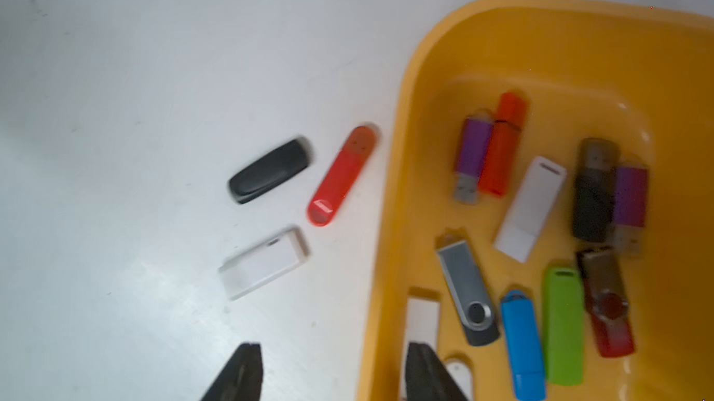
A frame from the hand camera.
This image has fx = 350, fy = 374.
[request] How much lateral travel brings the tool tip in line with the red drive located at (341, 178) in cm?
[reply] right by 0.9 centimetres
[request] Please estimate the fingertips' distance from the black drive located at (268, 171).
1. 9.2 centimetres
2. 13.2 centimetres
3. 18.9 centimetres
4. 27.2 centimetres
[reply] 2
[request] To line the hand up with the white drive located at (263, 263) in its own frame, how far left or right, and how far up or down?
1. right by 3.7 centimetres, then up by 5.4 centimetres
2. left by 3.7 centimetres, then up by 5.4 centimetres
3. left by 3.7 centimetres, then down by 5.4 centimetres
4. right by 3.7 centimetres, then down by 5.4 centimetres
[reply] 3
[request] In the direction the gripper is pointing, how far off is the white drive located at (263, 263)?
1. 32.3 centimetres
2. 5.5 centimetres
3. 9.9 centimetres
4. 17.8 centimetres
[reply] 3
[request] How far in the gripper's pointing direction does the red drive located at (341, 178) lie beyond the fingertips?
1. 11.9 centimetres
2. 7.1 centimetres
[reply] 1
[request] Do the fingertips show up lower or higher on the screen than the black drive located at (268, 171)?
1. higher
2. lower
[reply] 2
